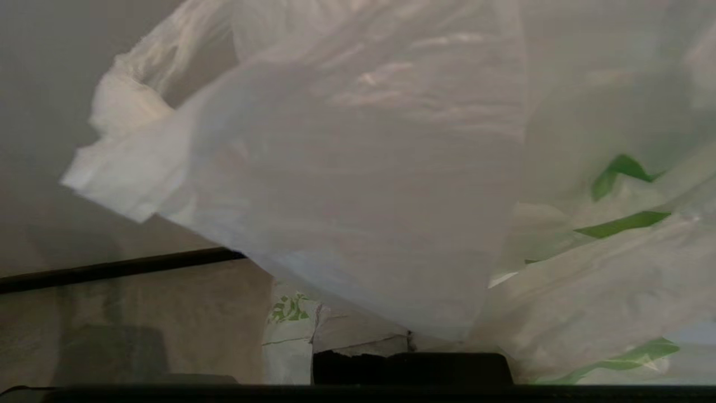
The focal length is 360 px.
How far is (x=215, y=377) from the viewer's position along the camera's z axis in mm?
679

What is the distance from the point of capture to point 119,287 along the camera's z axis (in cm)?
81.2

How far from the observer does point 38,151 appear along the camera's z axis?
569mm

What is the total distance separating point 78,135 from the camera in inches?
22.00

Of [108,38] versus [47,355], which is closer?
[108,38]

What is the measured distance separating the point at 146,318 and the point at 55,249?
0.767 ft

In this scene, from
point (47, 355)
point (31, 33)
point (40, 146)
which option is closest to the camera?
point (31, 33)

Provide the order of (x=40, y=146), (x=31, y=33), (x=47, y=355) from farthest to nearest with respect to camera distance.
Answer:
1. (x=47, y=355)
2. (x=40, y=146)
3. (x=31, y=33)

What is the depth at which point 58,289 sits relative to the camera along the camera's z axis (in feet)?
2.656

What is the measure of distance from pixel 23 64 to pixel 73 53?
0.218 ft

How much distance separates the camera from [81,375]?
2.262 feet

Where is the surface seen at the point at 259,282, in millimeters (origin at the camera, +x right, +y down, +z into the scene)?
(-231, 184, 823)

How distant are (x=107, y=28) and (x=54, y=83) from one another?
0.123 metres

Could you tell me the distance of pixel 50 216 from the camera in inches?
26.44

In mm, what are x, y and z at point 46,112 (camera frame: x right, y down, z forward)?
(-461, -130, 525)

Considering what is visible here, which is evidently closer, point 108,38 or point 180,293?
point 108,38

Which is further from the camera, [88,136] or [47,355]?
[47,355]

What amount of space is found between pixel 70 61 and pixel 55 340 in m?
0.590

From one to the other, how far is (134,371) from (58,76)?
0.542 meters

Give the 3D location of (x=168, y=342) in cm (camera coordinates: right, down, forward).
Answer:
(-39.5, 28.8, 73.4)

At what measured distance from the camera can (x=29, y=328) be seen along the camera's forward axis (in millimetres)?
753

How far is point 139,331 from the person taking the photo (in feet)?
2.455

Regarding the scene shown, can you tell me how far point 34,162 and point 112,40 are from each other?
10.93 inches
